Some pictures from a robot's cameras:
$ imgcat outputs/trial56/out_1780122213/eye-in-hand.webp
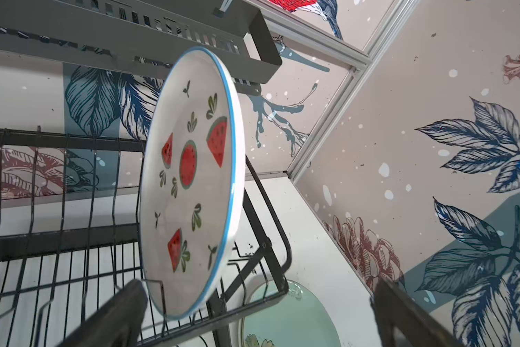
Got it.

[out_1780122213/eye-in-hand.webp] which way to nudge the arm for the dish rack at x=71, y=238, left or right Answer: Left
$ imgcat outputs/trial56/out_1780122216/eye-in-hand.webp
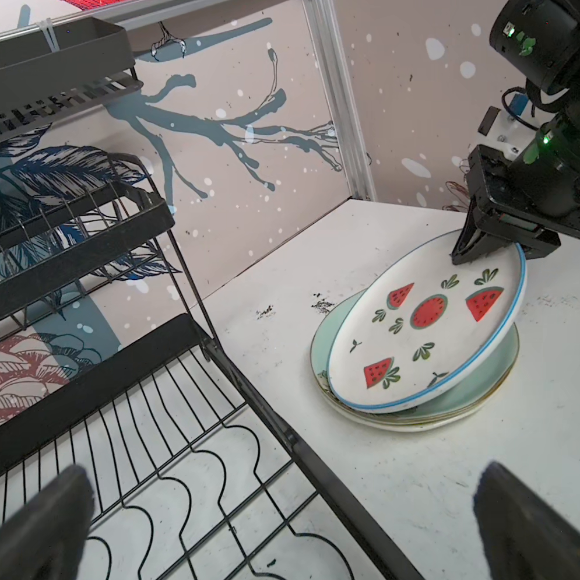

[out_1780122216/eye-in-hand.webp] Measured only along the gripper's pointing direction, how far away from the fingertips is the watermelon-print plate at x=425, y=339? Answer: ~9.2 in
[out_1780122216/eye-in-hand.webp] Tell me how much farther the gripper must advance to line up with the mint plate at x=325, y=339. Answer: ~11.7 in
